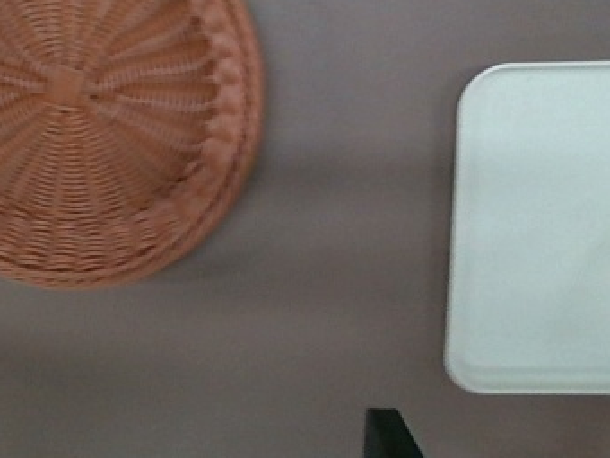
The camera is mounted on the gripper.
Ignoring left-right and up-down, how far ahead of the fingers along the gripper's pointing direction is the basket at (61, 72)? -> 381 mm
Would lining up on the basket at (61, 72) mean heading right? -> No
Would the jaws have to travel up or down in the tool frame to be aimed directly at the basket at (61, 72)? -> Up
